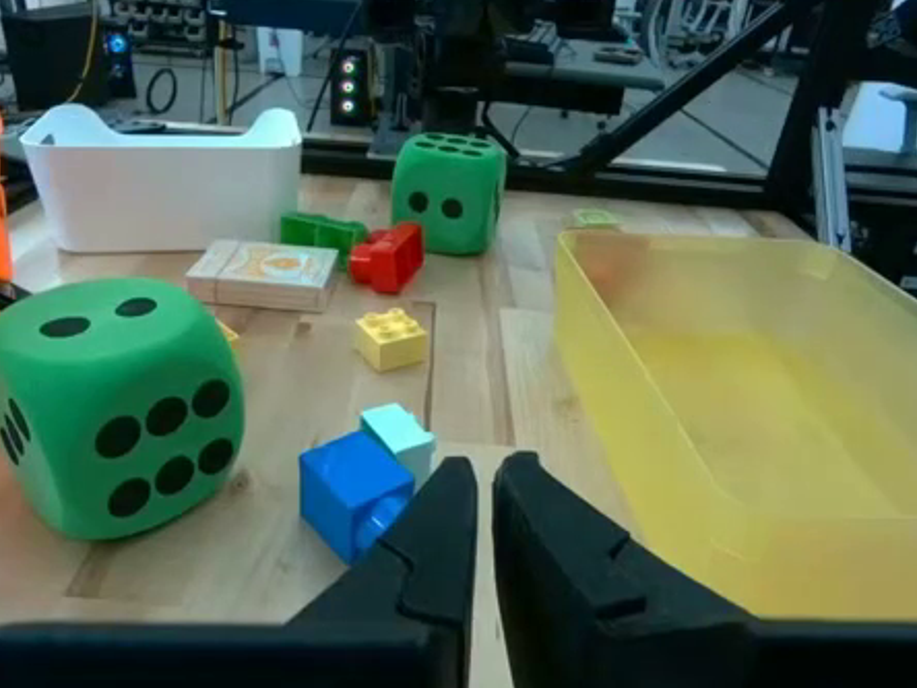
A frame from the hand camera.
If the robot picked up the small blue brick near column 356, row 484, which way would it have to carry it in the image to reach the green die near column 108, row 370, down or up?
up

Across the image, toward the small blue brick near column 356, row 484, which way does the green die need to go? Left or right?
right

Would a 9.5 centimetres forward shift leave the gripper's fingertips short of the small blue brick near column 356, row 484? (yes/no)
yes

